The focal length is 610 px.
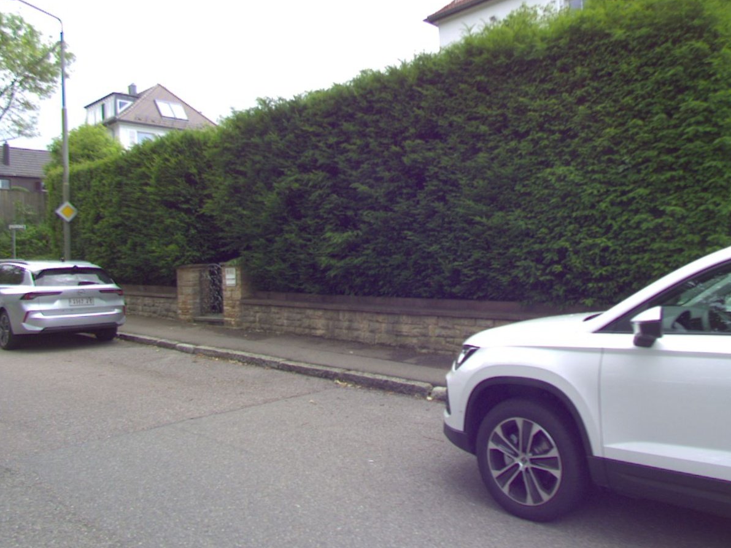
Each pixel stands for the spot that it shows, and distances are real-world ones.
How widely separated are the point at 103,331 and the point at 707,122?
1034cm

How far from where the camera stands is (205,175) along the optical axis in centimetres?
1198

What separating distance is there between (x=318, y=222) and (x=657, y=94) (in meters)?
5.67

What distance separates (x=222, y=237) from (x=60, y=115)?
23.1 ft

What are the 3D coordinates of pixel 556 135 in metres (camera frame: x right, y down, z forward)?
(2.22, -1.56, 6.89)

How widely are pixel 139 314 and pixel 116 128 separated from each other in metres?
29.0

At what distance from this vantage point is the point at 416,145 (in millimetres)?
8320

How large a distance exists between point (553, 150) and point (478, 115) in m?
1.32

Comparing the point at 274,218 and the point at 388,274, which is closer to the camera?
the point at 388,274

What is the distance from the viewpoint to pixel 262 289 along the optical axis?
38.3ft

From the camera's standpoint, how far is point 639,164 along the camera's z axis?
6.24 metres

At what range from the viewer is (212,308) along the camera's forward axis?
1339 cm

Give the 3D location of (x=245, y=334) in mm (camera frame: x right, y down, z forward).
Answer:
(-2044, 1005, 10816)

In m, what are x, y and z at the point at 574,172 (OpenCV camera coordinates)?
(2.31, -1.09, 6.58)

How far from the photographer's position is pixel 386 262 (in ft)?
29.2

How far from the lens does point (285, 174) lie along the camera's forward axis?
37.4 feet

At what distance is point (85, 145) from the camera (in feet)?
111

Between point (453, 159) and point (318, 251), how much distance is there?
2840 millimetres

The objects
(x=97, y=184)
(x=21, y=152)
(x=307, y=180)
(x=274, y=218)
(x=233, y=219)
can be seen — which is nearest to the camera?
(x=307, y=180)

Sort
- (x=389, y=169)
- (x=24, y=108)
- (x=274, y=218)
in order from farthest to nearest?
(x=24, y=108)
(x=274, y=218)
(x=389, y=169)

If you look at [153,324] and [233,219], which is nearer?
[233,219]

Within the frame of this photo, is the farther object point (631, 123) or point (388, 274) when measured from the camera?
point (388, 274)

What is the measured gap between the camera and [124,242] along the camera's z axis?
15.0 metres
